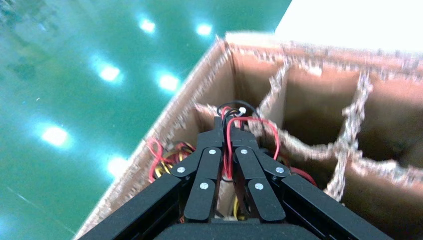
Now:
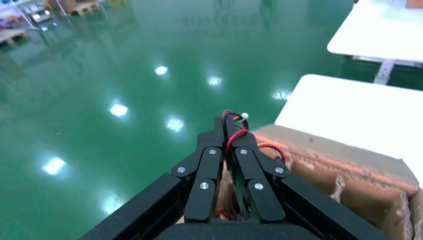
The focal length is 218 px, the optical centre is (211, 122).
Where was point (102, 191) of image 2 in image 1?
[93, 153]
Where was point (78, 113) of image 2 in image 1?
[58, 76]
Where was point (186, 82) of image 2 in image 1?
[172, 30]
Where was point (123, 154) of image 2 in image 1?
[111, 113]
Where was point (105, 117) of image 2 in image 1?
[88, 77]
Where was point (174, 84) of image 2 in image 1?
[158, 34]
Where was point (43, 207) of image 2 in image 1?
[37, 174]
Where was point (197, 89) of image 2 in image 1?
[185, 37]
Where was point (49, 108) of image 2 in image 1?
[26, 73]
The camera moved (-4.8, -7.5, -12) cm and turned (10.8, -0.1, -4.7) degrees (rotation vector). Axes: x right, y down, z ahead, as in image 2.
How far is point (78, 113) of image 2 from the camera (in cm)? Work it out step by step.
In image 1: (58, 76)
Lens distortion: small
Without the rotation = (58, 76) rotated by (-10.8, 0.1, 4.7) degrees = (65, 106)
Parallax in x = 65 - 78 = -13 px
Pixels from centre = 65 - 211 = -146 px
Depth = (focal length · move right - pixels from centre · move ahead) / parallax = (218 · (-4.8) - (-146) · (-12)) / (-13) = (-1046.4 - 1752) / (-13) = -2798.4 / (-13) = 215.3 cm
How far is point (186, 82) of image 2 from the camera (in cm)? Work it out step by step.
In image 1: (172, 30)
Lens distortion: small
Without the rotation = (172, 30) rotated by (-10.8, 0.1, 4.7) degrees = (180, 73)
Parallax in y = 73 - 82 = -9 px, too small to triangulate
Depth by eye ≈ 232.1 cm
